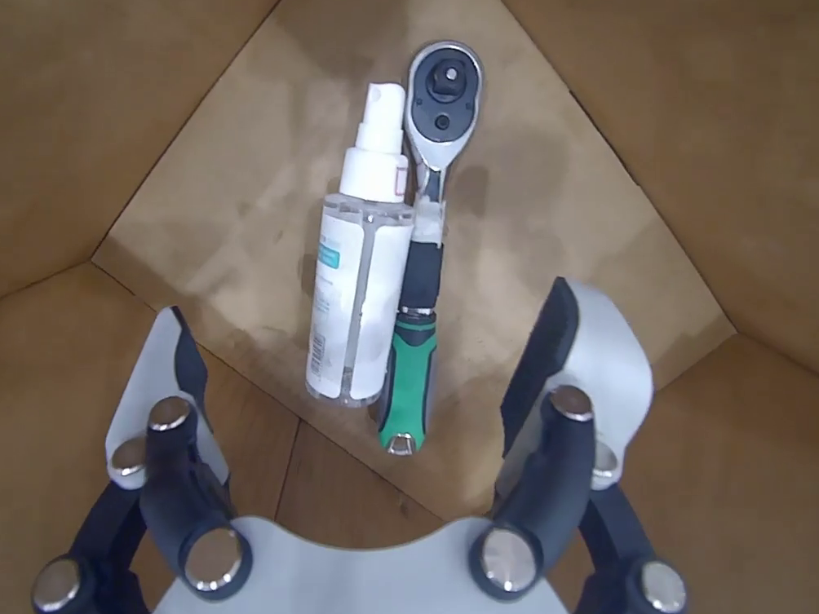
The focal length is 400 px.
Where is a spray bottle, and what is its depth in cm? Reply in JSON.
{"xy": [368, 223], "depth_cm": 15.8}
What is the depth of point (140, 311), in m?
0.198
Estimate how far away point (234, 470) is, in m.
0.175
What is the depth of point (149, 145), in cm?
16.4
